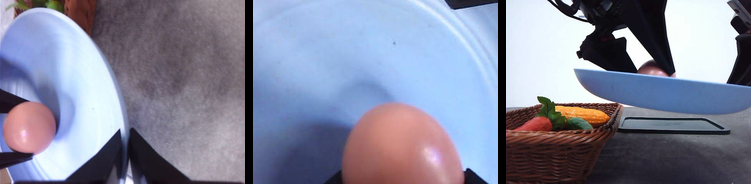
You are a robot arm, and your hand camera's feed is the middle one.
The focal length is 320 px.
> How far is the egg near (x=403, y=180) from me, looking through this camera? [cm]
13.8 cm
> Depth estimate for the spot at (x=406, y=180), please. [cm]
13.8 cm
> Depth check: is the spot at (x=402, y=163) in front of the spot at (x=493, y=183) from the camera's point of view?
Yes
> the spot at (x=488, y=115) further from lens than the spot at (x=425, y=131)
Yes
> What is the distance between the camera and the spot at (x=418, y=182)? [cm]
13.7 cm
> Work out how far the spot at (x=494, y=79) is from the camera's viewpoint. [cm]
17.5 cm
